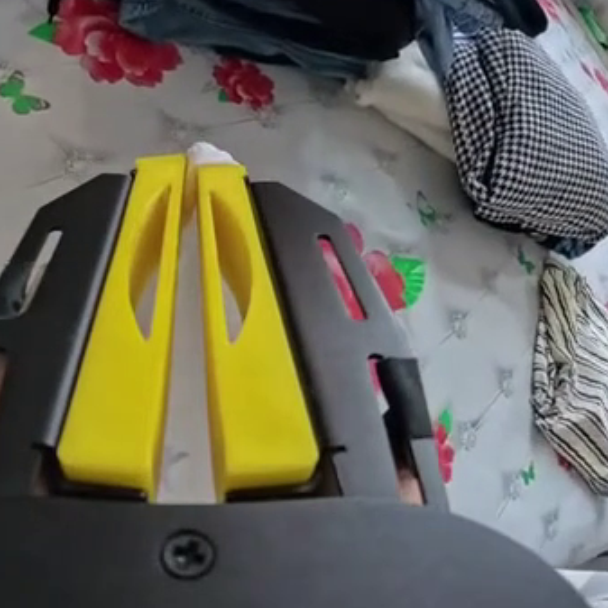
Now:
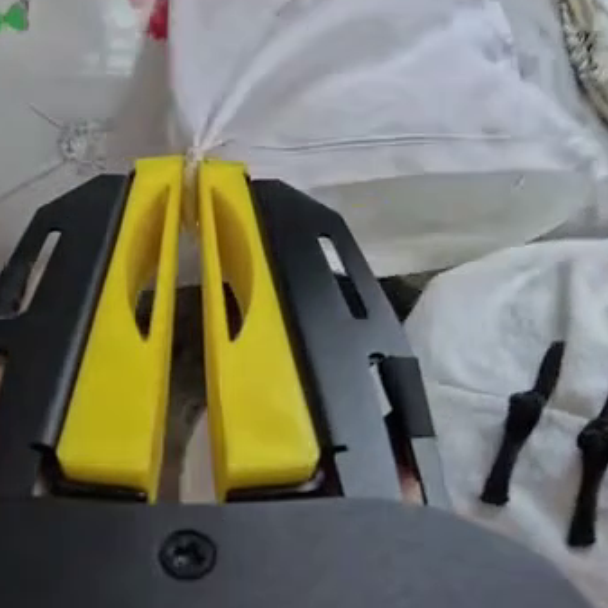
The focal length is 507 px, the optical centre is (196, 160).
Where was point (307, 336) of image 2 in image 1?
on the gripper
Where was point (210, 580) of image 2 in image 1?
on the gripper
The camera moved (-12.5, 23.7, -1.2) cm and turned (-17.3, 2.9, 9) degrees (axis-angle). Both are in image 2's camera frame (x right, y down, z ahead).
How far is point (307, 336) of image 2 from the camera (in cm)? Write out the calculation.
Match in image 1: it moves with the camera, so can't triangulate
Depth ~ 7.8 cm
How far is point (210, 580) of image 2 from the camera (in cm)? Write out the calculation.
Match in image 1: it moves with the camera, so can't triangulate
Depth ~ 4.4 cm
